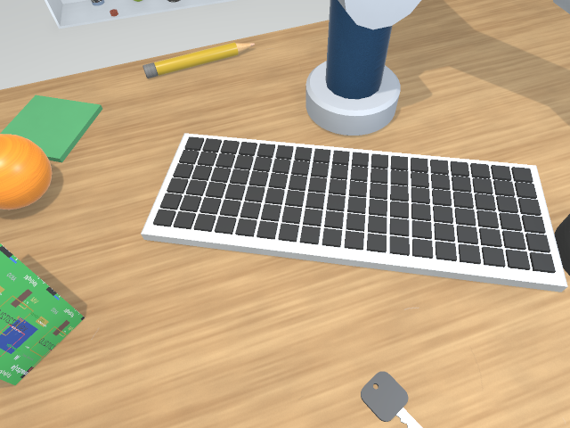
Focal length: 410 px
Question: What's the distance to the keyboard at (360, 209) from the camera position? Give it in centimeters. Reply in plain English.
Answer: I'd estimate 36.7 cm.

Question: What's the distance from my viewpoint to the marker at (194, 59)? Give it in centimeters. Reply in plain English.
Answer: 51.7 cm from the camera.

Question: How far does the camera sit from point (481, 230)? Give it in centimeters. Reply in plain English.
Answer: The camera is 35.1 cm from point (481, 230).

